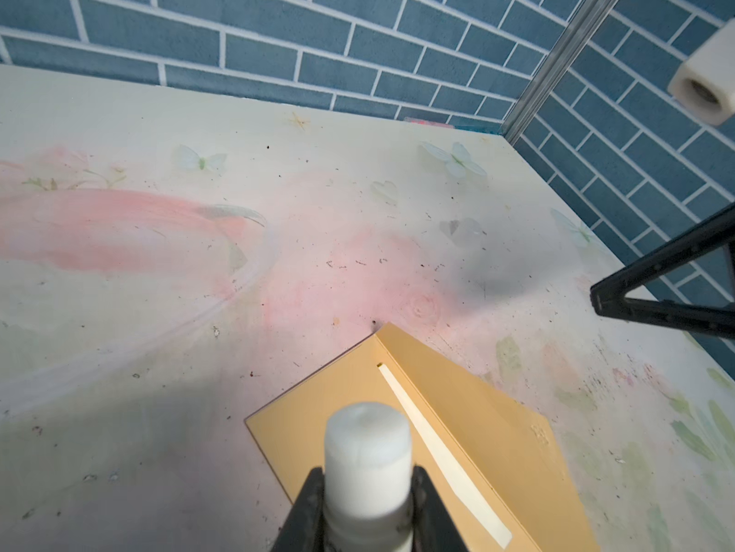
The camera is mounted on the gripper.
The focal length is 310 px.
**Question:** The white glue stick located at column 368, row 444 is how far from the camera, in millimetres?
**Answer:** 71 mm

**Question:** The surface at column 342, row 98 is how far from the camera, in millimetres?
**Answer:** 485 mm

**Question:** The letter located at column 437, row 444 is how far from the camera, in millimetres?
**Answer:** 208 mm

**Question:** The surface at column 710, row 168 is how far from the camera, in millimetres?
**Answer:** 470 mm

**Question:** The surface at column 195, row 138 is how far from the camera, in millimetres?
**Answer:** 311 mm

